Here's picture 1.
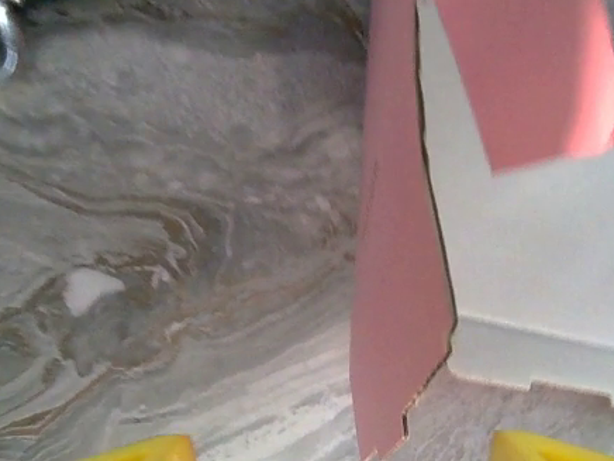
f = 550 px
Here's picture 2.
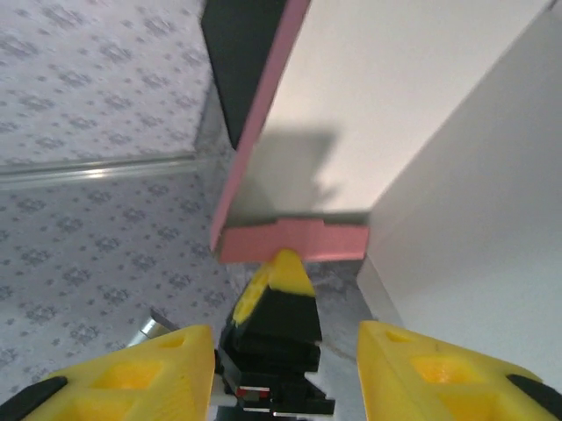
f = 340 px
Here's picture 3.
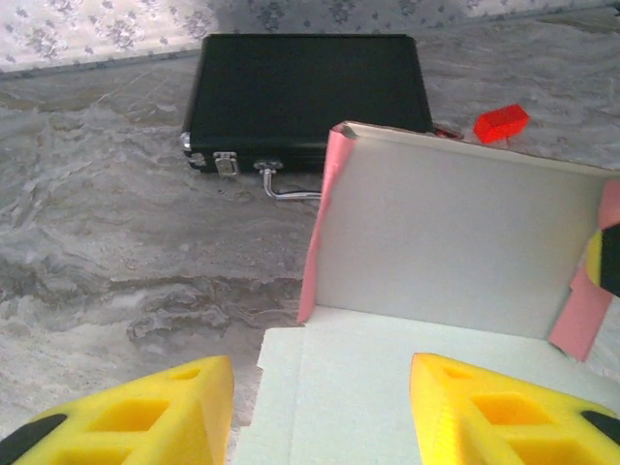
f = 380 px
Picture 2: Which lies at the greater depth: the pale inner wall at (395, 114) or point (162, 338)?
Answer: pale inner wall at (395, 114)
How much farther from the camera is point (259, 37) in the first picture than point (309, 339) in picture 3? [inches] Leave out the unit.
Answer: 1.7
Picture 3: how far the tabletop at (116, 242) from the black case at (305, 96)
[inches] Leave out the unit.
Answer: 11.2
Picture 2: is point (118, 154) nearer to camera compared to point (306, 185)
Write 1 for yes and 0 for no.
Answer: 0
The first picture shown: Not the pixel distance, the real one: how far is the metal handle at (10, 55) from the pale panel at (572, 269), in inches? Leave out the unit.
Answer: 10.7
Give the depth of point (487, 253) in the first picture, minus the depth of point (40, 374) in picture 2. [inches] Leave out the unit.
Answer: -13.7
